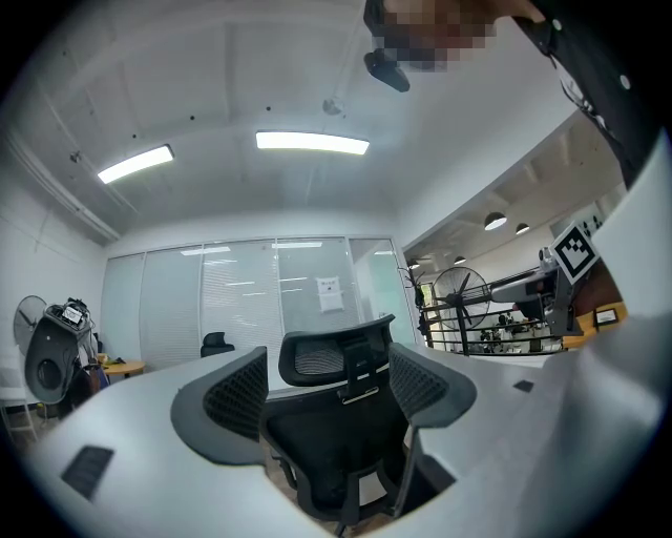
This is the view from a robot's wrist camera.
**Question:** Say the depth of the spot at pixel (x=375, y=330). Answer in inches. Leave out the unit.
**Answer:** 14.7

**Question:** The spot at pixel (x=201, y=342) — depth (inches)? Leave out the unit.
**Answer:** 54.5

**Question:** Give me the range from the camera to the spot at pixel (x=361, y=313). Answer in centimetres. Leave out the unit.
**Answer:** 208.2

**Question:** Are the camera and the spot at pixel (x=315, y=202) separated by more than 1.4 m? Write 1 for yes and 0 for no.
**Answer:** 1

